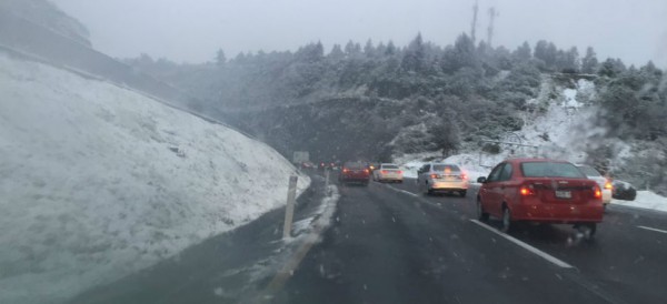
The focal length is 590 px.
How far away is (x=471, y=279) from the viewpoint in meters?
7.03

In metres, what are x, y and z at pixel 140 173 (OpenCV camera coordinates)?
(-3.45, 0.39, 10.54)

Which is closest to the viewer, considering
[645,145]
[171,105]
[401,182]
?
[171,105]

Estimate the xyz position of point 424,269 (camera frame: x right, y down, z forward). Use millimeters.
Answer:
(1178, 1525, 7652)

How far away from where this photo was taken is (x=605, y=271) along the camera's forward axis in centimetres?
769

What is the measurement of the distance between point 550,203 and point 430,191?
1462 cm

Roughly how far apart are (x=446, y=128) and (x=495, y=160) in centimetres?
794

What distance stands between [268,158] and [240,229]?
600 inches

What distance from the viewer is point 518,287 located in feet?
21.6

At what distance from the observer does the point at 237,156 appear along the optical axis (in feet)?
65.0

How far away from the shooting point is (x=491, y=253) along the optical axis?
8.98 meters

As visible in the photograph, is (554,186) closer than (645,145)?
Yes

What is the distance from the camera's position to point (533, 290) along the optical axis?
648cm

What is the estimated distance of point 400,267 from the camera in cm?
773

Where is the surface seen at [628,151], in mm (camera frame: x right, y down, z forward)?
(26728, -50, 53281)

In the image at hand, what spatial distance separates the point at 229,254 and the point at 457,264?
319 centimetres

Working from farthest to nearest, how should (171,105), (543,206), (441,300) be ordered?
(171,105) → (543,206) → (441,300)

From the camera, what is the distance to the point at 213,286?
6.41m

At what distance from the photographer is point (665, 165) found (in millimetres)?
35125

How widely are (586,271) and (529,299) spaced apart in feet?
6.67

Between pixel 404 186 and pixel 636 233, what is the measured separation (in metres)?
21.2

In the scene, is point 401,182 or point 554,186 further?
point 401,182
